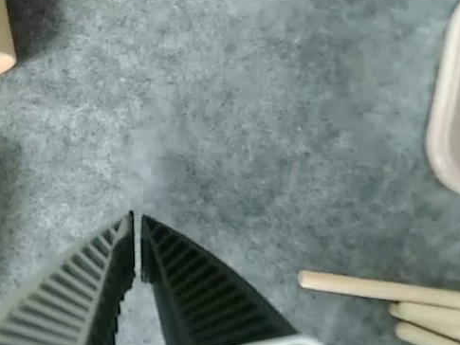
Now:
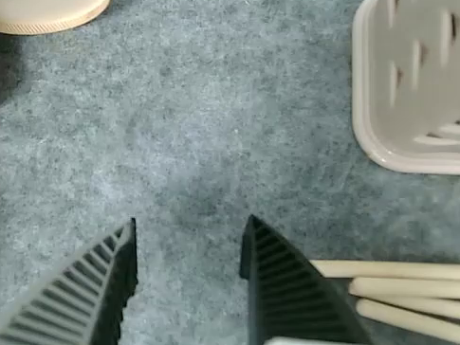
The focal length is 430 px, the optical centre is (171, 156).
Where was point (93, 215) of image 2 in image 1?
[129, 200]
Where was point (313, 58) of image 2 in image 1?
[396, 55]
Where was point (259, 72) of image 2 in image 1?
[334, 63]
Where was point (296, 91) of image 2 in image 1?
[371, 91]
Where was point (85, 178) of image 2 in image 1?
[124, 158]
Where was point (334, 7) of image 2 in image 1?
out of view
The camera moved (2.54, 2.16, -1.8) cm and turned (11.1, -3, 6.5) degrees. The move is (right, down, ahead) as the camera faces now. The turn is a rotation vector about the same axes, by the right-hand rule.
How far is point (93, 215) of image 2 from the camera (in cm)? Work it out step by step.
Same point in image 1: (129, 200)
Lens distortion: small
Without the rotation = (129, 200) rotated by (-11.1, 3, -6.5) degrees = (161, 290)
Disparity in y = 290 - 215 = 75 px
Pixels from centre = 290 - 156 = 134 px
Depth = (focal length · move down - pixels from centre · move ahead) / disparity = (430 · 2.16 - 134 · (-1.8)) / 75 = (928.8 - (-241.2)) / 75 = 1170 / 75 = 15.6 cm
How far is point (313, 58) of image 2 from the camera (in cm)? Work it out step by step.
Same point in image 1: (396, 55)
Lens distortion: small
Without the rotation = (396, 55) rotated by (-11.1, 3, -6.5) degrees = (409, 113)
Disparity in x = 409 - 313 = 96 px
Pixels from centre = 409 - 171 = 238 px
Depth = (focal length · move right - pixels from centre · move ahead) / disparity = (430 · 2.54 - 238 · (-1.8)) / 96 = (1092.2 - (-428.4)) / 96 = 1520.6 / 96 = 15.8 cm
